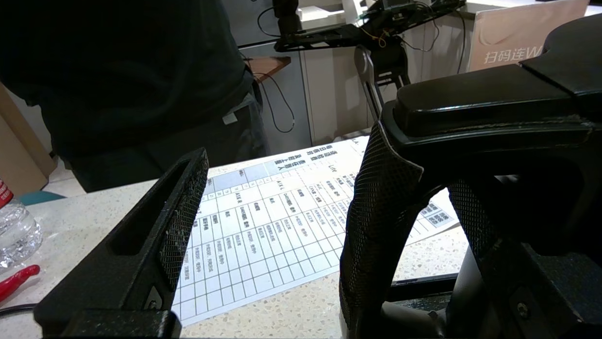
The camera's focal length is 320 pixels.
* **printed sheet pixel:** (260, 224)
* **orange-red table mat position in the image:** Not in this picture
